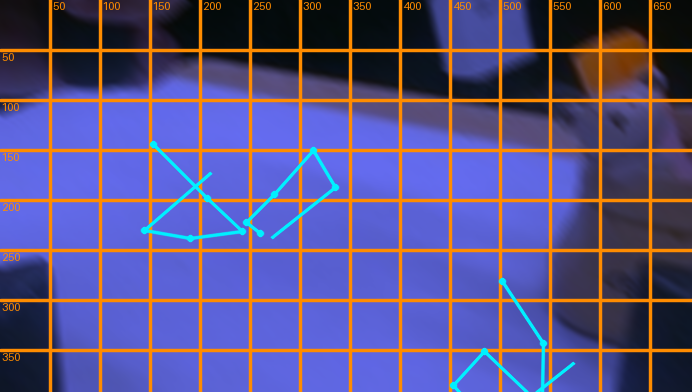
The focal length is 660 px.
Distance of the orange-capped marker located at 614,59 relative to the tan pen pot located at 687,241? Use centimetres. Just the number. 7.2
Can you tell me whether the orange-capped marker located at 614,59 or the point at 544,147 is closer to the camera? orange-capped marker located at 614,59
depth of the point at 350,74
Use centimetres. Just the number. 163.6
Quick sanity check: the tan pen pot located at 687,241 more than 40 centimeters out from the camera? No.
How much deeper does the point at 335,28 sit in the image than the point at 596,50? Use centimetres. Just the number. 131.6
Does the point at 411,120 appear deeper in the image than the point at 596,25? No.
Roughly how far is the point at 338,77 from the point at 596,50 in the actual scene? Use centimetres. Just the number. 138.9
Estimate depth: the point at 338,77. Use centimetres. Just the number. 163.1
